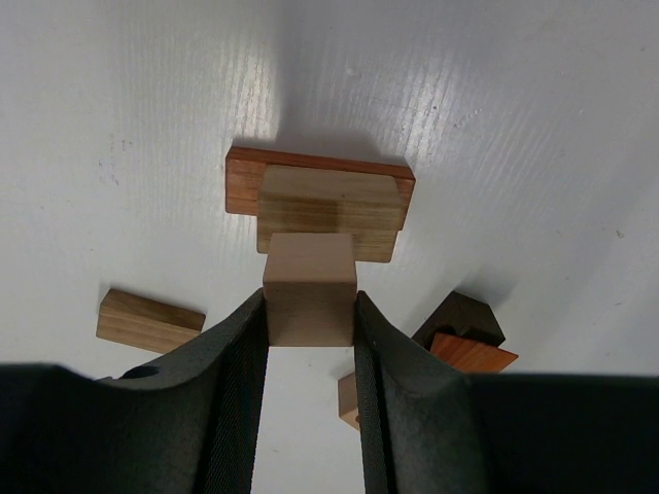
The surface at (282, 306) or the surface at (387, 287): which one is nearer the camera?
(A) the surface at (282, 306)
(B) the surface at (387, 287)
A
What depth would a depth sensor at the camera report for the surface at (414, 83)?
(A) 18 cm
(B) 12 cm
A
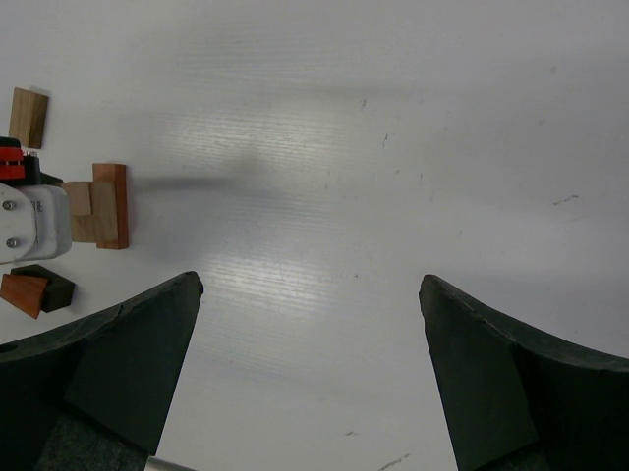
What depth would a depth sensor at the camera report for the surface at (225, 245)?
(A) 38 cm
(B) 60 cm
A
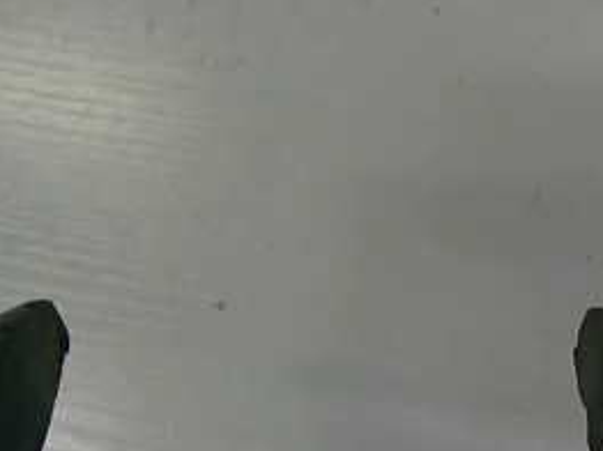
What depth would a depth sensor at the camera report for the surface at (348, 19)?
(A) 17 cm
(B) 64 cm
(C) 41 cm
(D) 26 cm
D
